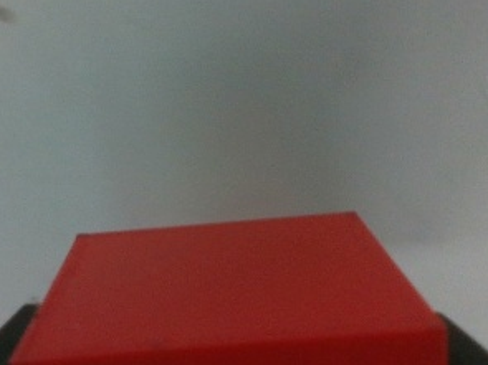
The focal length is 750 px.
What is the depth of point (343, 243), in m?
0.12
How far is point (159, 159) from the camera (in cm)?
15.2
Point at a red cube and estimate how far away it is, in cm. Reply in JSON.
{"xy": [230, 349], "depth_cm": 8.4}
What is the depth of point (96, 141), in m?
0.15
